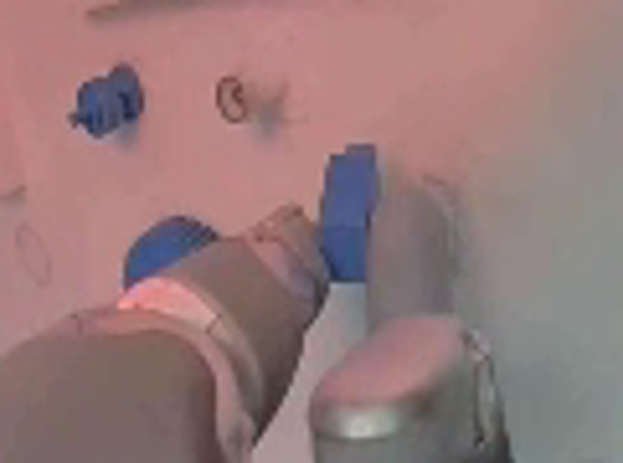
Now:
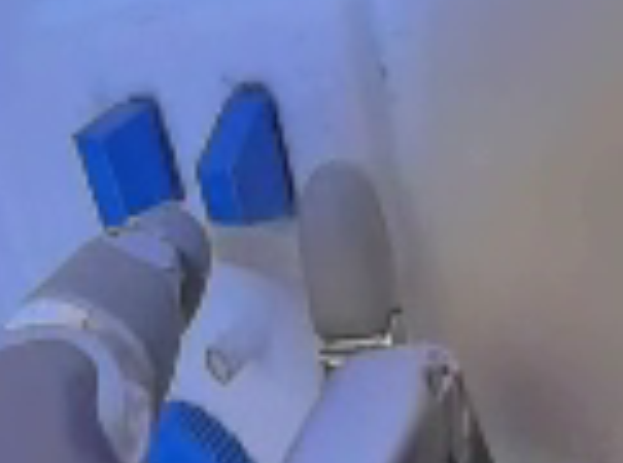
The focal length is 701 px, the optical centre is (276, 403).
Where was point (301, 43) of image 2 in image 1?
out of view
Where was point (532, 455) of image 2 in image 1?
[598, 160]
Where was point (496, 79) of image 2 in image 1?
out of view
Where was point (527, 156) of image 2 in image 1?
out of view
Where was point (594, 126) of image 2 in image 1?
out of view
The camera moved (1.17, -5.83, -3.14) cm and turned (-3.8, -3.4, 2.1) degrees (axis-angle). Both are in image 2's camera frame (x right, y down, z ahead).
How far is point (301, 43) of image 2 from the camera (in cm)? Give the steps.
Match in image 1: out of view, so can't triangulate
Depth by eye: about 12.5 cm
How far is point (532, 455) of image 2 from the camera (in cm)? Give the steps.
Match in image 1: (598, 160)
Lens distortion: too large to triangulate
Depth by eye: about 15.1 cm
